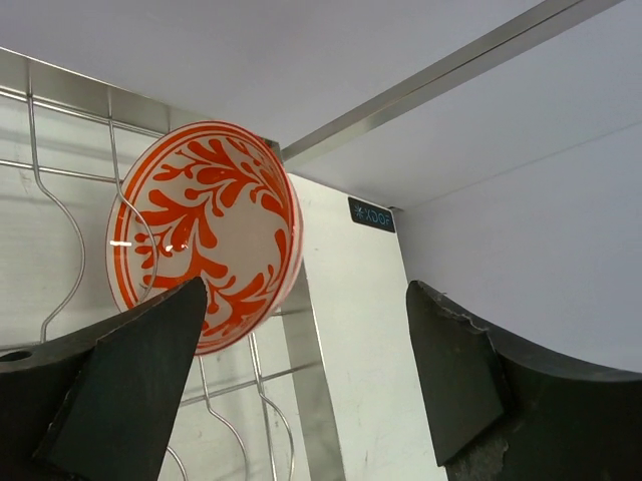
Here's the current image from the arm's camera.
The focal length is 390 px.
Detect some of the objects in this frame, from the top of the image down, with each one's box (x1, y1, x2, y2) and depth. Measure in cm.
1. metal wire dish rack: [0, 50, 344, 481], 30.1 cm
2. orange and white bowl: [106, 121, 303, 355], 23.6 cm

